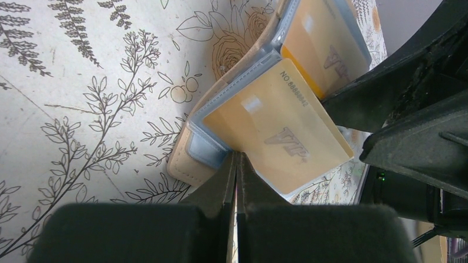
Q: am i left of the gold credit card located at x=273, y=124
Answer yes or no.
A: yes
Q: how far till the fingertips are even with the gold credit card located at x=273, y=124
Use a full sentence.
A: Counting only the direction the gripper points, the gold credit card located at x=273, y=124 is ahead of the jaw tips by 6 millimetres.
